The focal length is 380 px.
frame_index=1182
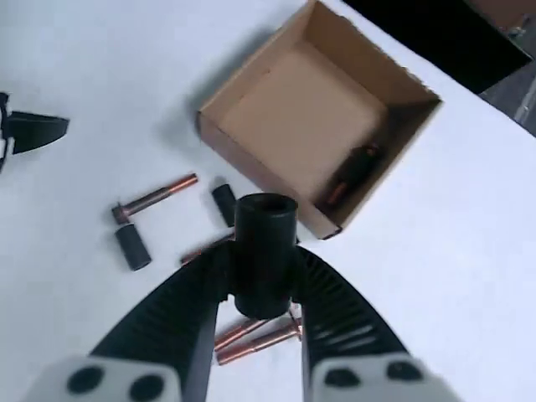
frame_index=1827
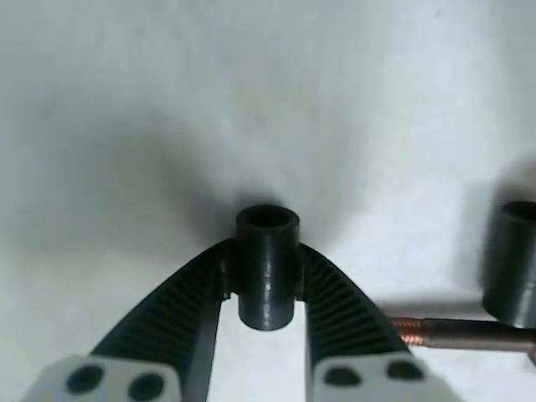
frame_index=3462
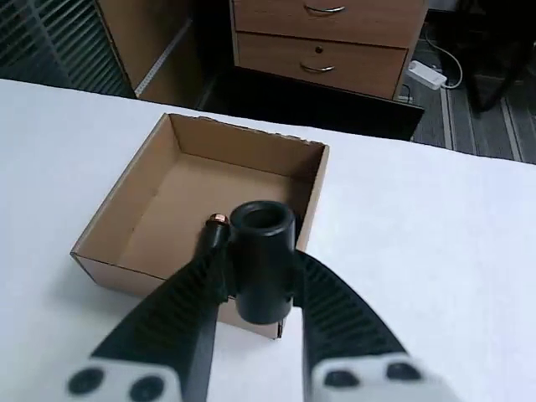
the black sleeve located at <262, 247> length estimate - 4.4 centimeters
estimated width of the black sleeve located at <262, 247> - 2.2 centimeters
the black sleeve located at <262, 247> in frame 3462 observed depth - 11.8 centimeters
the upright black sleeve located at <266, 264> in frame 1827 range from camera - 11.9 centimeters
